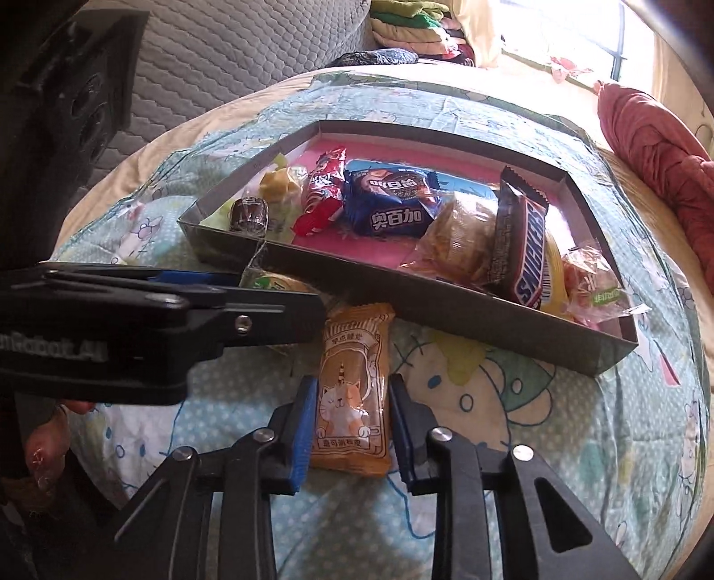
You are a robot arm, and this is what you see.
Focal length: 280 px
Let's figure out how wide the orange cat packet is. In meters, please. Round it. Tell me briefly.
Close to 0.03 metres.
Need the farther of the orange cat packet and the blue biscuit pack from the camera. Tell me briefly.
The more distant is the blue biscuit pack.
